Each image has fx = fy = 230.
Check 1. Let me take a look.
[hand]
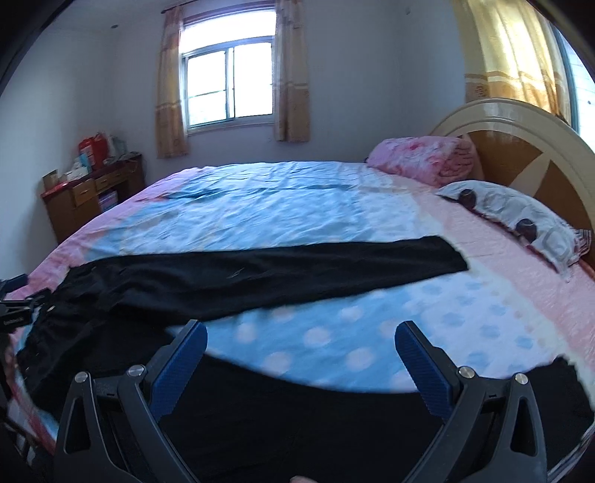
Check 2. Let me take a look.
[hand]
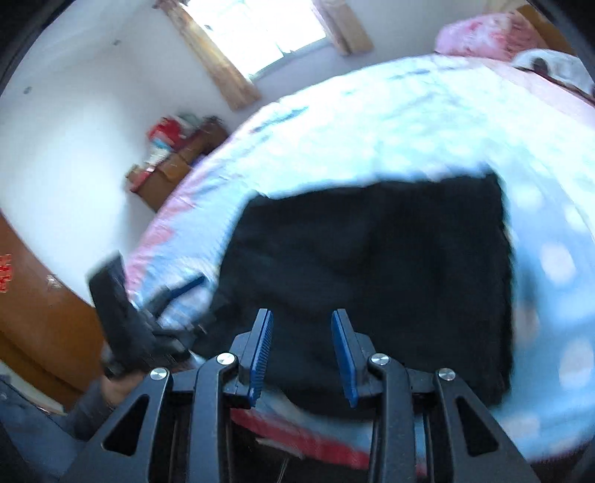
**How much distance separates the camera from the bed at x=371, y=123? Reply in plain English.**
The z-distance from the camera to the bed at x=371, y=123 is 37.8 cm.

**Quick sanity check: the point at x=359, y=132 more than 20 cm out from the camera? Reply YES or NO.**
YES

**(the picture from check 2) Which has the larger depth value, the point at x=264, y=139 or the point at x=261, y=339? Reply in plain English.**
Depth comparison of the point at x=264, y=139 and the point at x=261, y=339: the farther is the point at x=264, y=139.

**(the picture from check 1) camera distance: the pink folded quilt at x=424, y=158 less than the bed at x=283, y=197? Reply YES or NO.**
NO

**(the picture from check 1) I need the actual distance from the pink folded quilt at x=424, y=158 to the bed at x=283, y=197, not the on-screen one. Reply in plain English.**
A straight line from the pink folded quilt at x=424, y=158 to the bed at x=283, y=197 would be 80.0 cm long.

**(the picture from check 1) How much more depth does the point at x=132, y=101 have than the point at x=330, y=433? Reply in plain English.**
The range offset of the point at x=132, y=101 beyond the point at x=330, y=433 is 189.3 cm.

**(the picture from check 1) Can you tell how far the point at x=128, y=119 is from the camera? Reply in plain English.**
From where the picture was taken, the point at x=128, y=119 is about 215.6 cm away.

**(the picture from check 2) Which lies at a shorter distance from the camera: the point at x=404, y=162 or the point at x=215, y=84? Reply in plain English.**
Of the two, the point at x=404, y=162 and the point at x=215, y=84, the one nearest the camera is the point at x=404, y=162.

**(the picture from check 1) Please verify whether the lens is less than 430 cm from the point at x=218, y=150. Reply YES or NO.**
YES

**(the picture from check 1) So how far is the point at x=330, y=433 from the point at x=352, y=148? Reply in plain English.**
The point at x=352, y=148 lies at a distance from the point at x=330, y=433 of about 268.9 cm.

